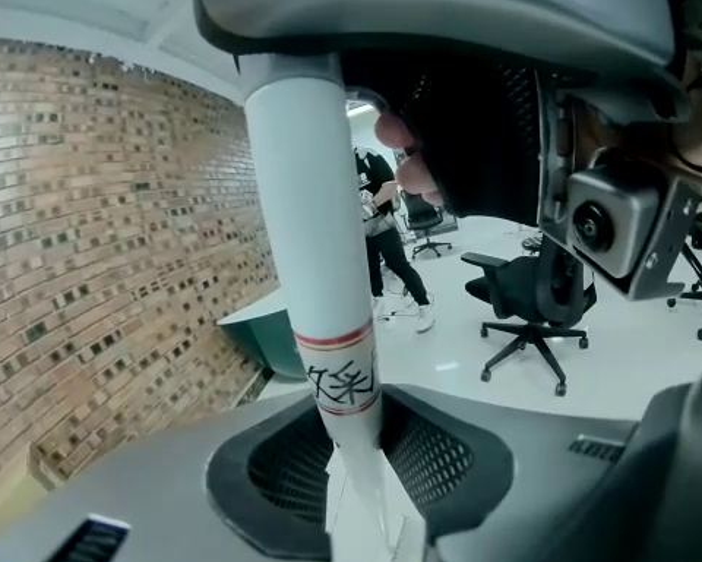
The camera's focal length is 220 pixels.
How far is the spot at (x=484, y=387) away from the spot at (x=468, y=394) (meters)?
Roughly 0.098 meters in a straight line.

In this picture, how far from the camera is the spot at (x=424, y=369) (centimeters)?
Looks like 128.9 centimeters.

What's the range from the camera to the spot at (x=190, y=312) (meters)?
Maybe 1.149 meters.

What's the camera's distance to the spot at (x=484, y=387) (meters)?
The spot at (x=484, y=387) sits about 1.006 meters away.

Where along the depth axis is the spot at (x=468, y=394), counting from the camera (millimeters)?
I'd say 1008 millimeters.

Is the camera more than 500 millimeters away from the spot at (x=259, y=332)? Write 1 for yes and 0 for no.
1

